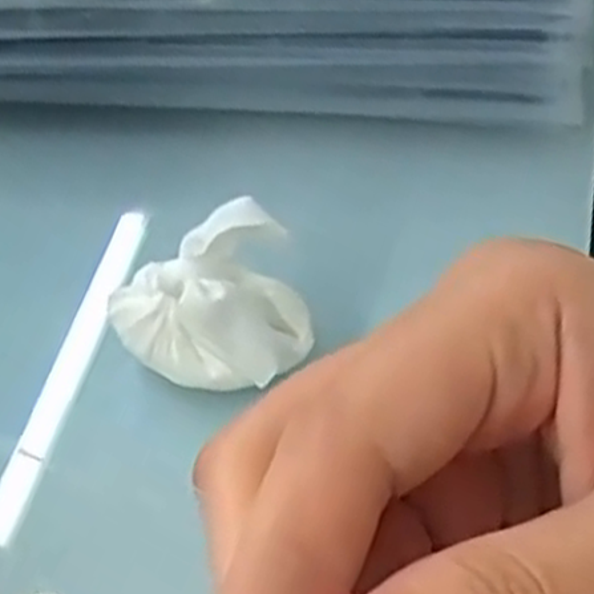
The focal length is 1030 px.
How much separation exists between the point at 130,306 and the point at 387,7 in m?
0.144

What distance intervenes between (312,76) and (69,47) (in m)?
0.099

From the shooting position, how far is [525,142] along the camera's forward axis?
399 mm

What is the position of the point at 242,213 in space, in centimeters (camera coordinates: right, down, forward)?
(-1.7, -2.6, 32.1)

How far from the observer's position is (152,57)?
40.3 centimetres

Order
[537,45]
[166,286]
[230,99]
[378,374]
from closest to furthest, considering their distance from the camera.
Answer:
[378,374] < [166,286] < [537,45] < [230,99]

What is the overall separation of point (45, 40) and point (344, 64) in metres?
0.121

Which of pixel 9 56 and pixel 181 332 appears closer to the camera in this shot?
pixel 181 332

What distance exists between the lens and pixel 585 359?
0.147 meters

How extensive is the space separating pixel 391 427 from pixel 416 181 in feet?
0.992

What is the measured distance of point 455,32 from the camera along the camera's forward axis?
1.224ft

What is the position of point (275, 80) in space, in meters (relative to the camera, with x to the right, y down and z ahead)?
(-0.008, -0.085, 0.401)

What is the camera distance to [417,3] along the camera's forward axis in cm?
37.0

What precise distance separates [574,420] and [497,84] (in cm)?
25.9

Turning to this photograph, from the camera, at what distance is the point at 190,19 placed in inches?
15.38

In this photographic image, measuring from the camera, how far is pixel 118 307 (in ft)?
1.117

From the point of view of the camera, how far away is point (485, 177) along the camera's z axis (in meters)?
0.418

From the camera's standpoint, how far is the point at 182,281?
0.319 metres

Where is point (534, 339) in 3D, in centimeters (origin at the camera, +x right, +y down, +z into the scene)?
(3.4, 0.6, 14.7)

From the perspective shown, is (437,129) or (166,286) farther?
(437,129)

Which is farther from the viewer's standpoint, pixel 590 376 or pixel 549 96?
pixel 549 96

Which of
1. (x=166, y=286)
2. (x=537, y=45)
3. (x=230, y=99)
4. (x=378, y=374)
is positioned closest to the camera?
(x=378, y=374)

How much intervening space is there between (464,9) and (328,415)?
26.4cm
